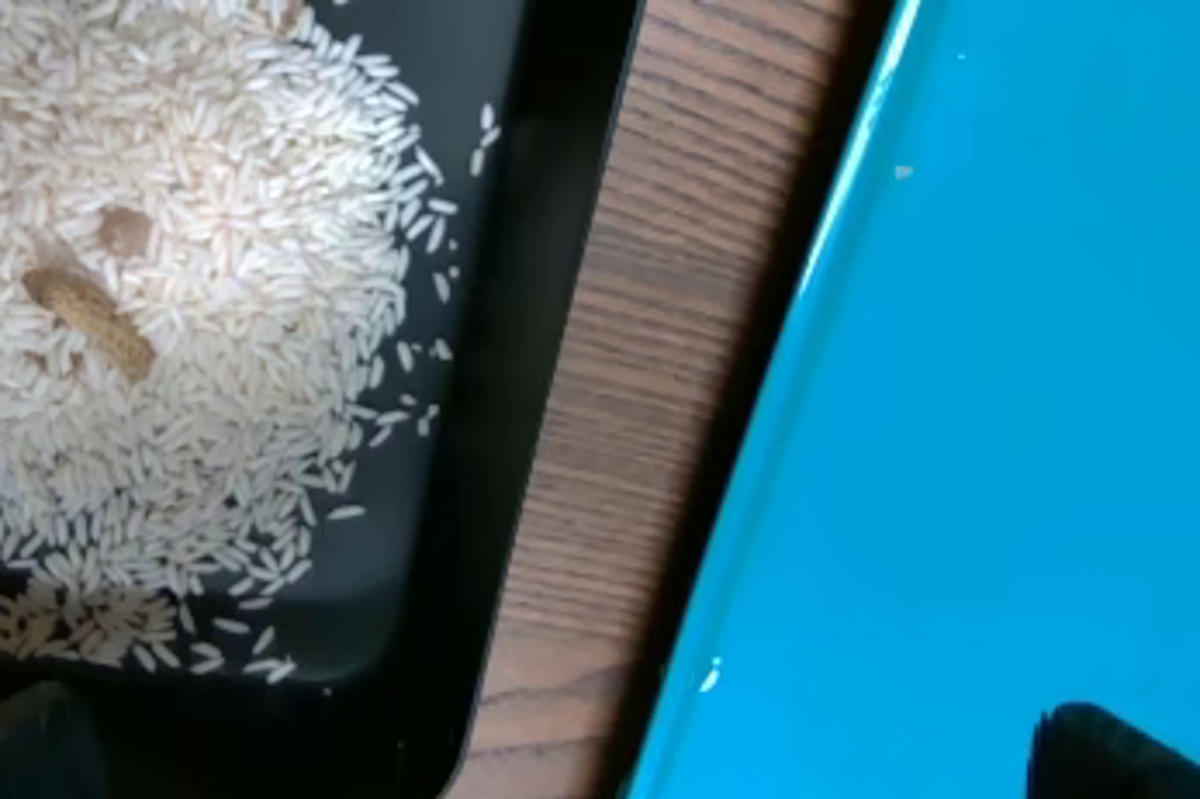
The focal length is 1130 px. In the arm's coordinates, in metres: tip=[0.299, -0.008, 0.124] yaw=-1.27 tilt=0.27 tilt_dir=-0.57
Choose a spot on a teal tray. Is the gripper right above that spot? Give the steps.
Teal tray: at (1187, 243)
Spot straight below the gripper: (420, 338)
Error right in the image ~ 0.172 m
Error up in the image ~ 0.012 m
Image right, in the arm's axes = (cos(yaw), sin(yaw)) = (cos(-1.27), sin(-1.27)) = (0.296, -0.955)
Image up, in the arm's axes = (-sin(yaw), cos(yaw)) = (0.955, 0.296)
Move = error right * image right + error up * image up = 0.172 * (0.296, -0.955) + 0.012 * (0.955, 0.296) = (0.062, -0.161) m
New position = tip + move = (0.299, -0.008) + (0.062, -0.161) = (0.361, -0.169) m
Distance to move = sqrt(0.062**2 + (-0.161)**2) = 0.173 m
Lined up (within 0.02 m)? 0.173 >= 0.02, so no
